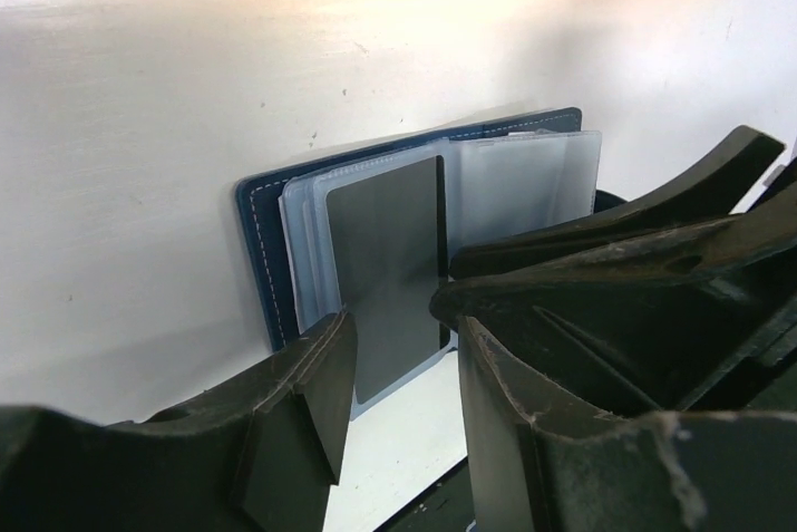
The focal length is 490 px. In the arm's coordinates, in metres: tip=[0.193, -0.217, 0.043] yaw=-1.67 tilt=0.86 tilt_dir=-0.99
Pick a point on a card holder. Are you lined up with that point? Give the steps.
Card holder: at (260, 252)
Where the gripper would land, going straight down: (354, 295)
Gap right in the image: about -0.028 m
Gap up in the image: about 0.020 m
Image right, in the arm's axes = (cos(yaw), sin(yaw)) = (cos(-1.67), sin(-1.67)) = (-0.099, -0.995)
Image up, in the arm's axes = (-sin(yaw), cos(yaw)) = (0.995, -0.099)
Move = gap right * image right + gap up * image up = -0.028 * (-0.099, -0.995) + 0.020 * (0.995, -0.099) = (0.023, 0.026) m
New position = tip + move = (0.193, -0.217) + (0.023, 0.026) = (0.216, -0.191) m
Length of the move = sqrt(0.023^2 + 0.026^2) = 0.035 m
Lined up (within 0.02 m)? 0.035 >= 0.02, so no
